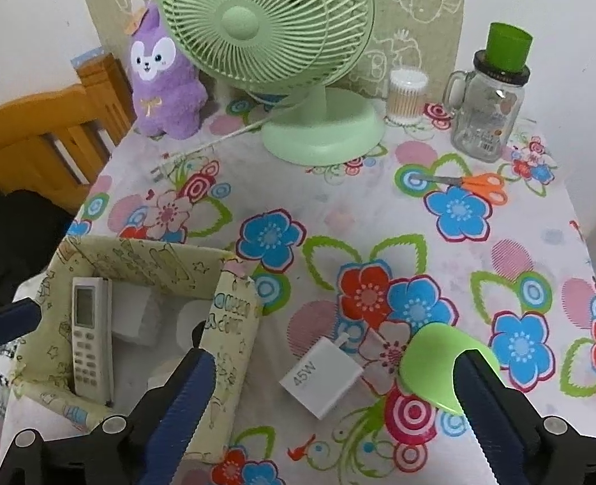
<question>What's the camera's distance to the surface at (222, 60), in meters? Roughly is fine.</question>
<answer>About 0.30 meters from the camera.</answer>
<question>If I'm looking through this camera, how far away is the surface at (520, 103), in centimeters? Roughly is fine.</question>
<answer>It's 33 centimeters away.</answer>
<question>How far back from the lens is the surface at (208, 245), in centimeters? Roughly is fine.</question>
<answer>Looks like 38 centimeters.</answer>
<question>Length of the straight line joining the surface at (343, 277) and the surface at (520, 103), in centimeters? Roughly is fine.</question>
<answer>I get 30 centimeters.</answer>
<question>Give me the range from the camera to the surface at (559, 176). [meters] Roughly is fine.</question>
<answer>Its depth is about 0.38 meters.</answer>
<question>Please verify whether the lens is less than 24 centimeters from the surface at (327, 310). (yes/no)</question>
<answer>no</answer>
